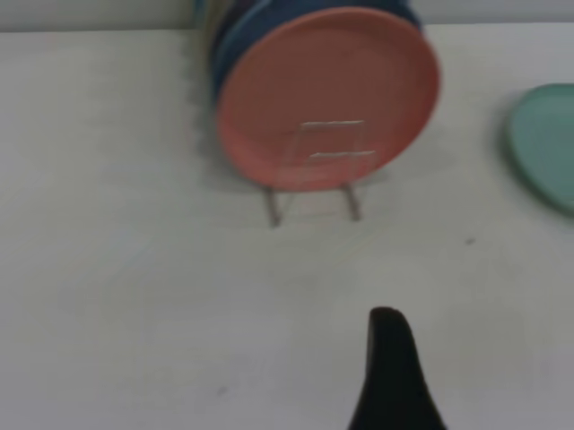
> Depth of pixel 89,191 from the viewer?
0.515 metres
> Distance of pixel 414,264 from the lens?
0.526 metres
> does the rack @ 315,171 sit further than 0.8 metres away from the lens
No
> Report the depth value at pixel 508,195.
0.592 metres
